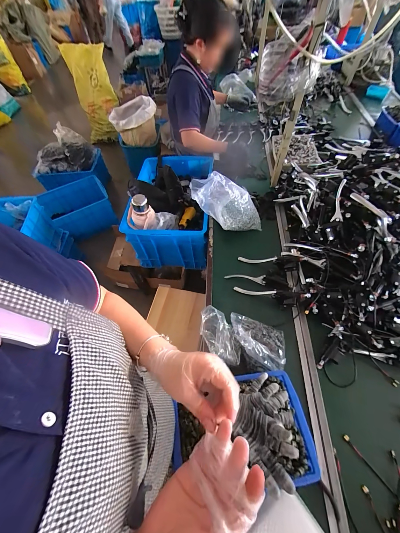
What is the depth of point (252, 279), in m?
0.767
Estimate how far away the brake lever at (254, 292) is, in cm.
73.9
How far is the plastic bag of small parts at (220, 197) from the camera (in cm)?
85.8
